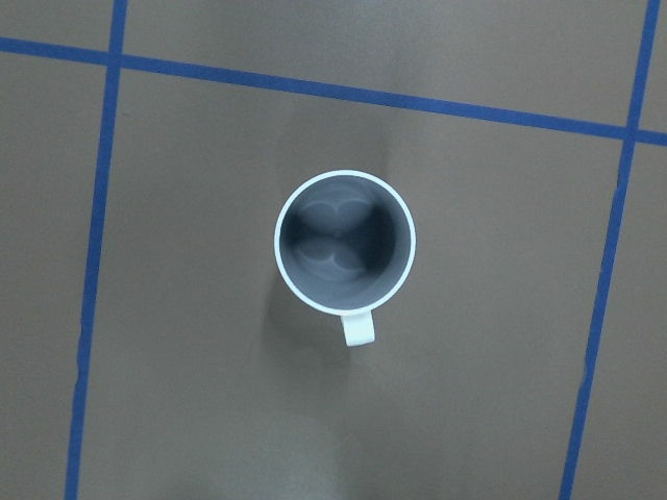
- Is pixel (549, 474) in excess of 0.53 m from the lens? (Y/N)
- N
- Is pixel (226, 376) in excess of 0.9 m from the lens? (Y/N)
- N
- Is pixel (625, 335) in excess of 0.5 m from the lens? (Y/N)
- N
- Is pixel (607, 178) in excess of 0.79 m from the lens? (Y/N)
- N
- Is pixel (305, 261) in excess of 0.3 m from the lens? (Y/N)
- Y
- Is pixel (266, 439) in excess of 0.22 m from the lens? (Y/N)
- Y
